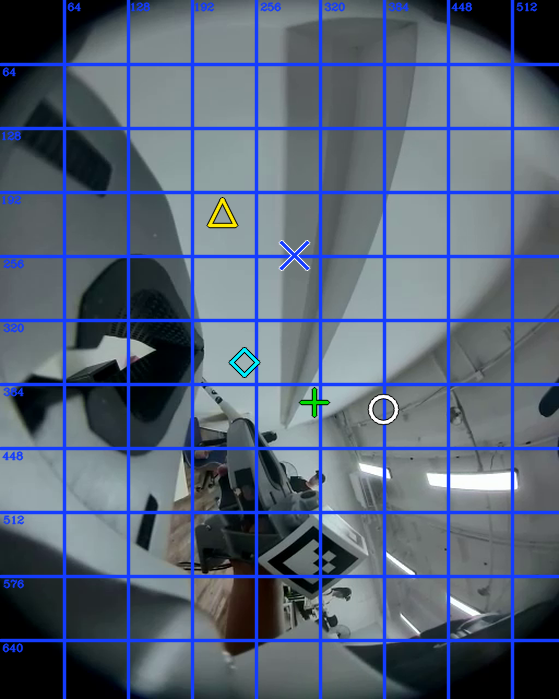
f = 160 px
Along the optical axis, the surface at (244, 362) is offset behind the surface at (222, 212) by 60.0 centimeters.
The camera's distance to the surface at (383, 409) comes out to 254.8 centimeters.
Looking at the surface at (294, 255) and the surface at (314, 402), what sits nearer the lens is the surface at (294, 255).
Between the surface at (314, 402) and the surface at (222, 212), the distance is 165.3 centimeters.
